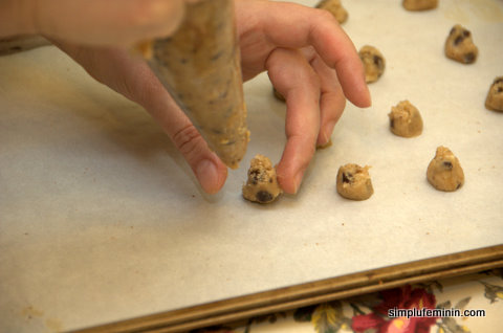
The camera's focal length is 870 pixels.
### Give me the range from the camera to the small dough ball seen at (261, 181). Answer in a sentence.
The camera sees the small dough ball seen at (261, 181) at a depth of 17.6 in.

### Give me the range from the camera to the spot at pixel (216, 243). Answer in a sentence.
The camera sees the spot at pixel (216, 243) at a depth of 17.1 in.

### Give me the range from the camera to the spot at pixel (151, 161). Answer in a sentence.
The camera sees the spot at pixel (151, 161) at a depth of 19.1 in.

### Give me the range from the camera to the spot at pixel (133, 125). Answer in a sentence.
The camera sees the spot at pixel (133, 125) at a depth of 20.0 in.

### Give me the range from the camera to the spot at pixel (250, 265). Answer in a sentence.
The camera sees the spot at pixel (250, 265) at a depth of 16.7 in.

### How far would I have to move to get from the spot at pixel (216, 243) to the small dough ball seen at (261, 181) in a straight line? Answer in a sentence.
Between the spot at pixel (216, 243) and the small dough ball seen at (261, 181), the distance is 1.6 in.

